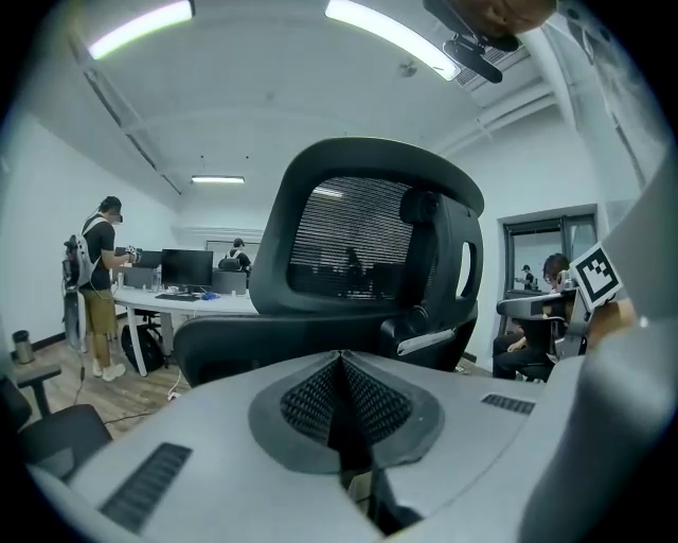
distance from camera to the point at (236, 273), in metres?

1.540

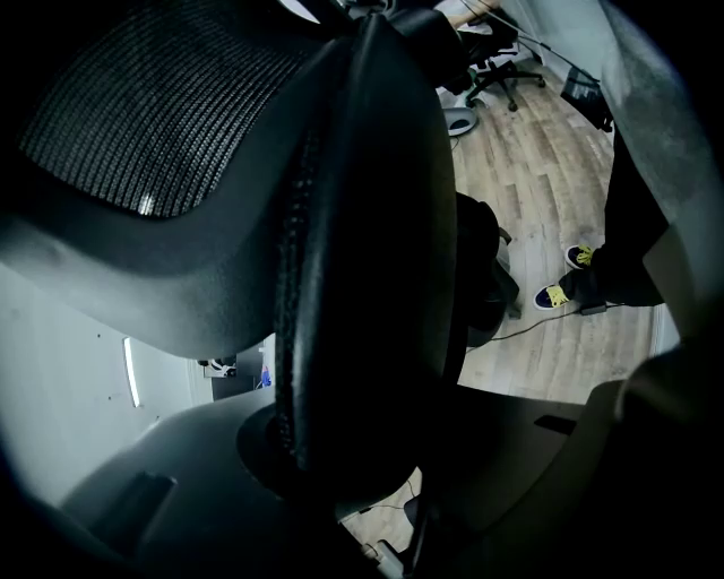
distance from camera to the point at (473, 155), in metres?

0.864

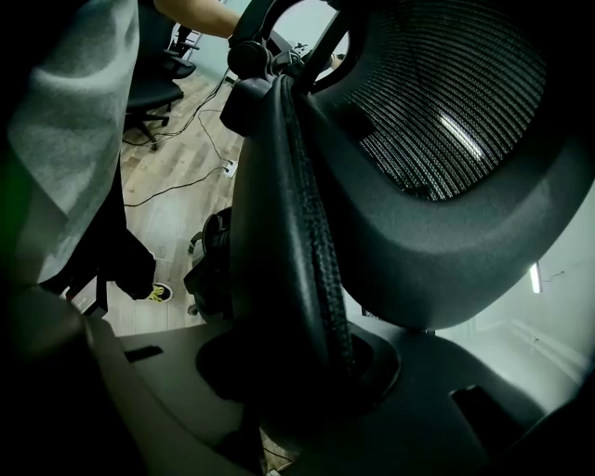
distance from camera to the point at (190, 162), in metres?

0.933

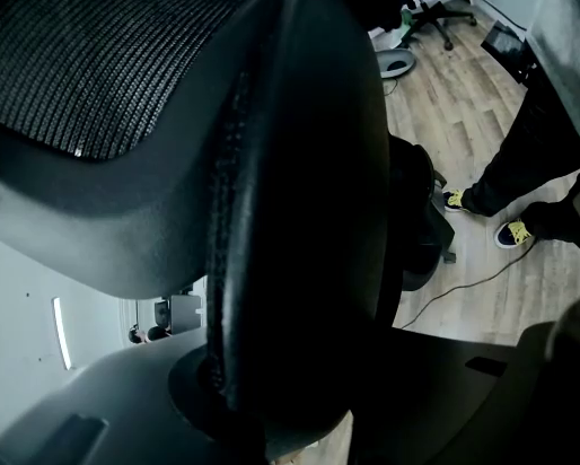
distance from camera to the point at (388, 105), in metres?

0.965

